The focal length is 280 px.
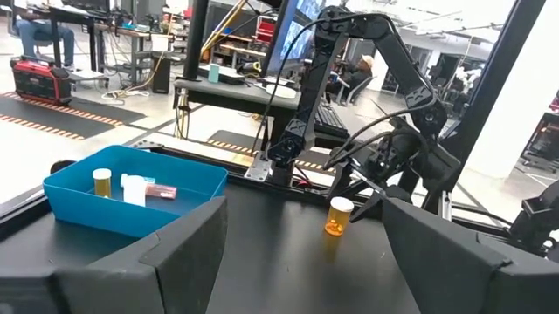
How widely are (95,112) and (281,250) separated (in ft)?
10.367

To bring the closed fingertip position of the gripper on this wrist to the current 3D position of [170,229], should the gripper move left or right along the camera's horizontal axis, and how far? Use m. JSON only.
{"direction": "left", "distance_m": 0.040}

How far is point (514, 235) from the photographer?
0.659 m

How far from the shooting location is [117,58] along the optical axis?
12.799ft

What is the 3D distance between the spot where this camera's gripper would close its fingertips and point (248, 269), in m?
0.366

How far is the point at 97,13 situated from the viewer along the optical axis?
10.981 ft

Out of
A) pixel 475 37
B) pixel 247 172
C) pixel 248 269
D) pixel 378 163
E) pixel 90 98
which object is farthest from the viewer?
pixel 475 37

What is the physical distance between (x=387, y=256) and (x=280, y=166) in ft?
0.961

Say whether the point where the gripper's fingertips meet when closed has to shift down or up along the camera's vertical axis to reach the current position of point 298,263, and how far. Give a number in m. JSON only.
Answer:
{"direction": "down", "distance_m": 0.155}

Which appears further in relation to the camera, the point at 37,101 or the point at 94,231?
the point at 37,101

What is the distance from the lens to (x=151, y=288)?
0.055 metres

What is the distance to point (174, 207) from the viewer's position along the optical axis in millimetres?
539

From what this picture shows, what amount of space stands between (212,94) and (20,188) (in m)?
1.551

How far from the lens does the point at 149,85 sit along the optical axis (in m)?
3.845

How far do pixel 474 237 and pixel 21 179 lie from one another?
92.86 inches

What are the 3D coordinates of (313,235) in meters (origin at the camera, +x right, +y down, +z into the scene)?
(0.060, 0.146, 0.548)

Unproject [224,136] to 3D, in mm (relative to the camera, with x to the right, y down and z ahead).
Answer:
(-603, -242, 2948)

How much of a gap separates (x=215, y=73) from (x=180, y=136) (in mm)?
330

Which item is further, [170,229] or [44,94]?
[44,94]

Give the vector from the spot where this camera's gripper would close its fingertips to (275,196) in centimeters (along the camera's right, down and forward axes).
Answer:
(-2.5, 6.6, 53.9)

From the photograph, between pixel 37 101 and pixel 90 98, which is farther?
pixel 90 98

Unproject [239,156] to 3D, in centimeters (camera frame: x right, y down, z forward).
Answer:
(-12.1, -0.9, 81.0)

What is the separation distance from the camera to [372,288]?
1.487 feet

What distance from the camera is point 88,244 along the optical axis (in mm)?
416

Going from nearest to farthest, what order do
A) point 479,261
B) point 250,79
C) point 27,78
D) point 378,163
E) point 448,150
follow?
point 479,261 < point 378,163 < point 448,150 < point 250,79 < point 27,78

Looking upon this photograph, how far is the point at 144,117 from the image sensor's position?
308.5 cm

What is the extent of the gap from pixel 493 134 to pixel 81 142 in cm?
434.8
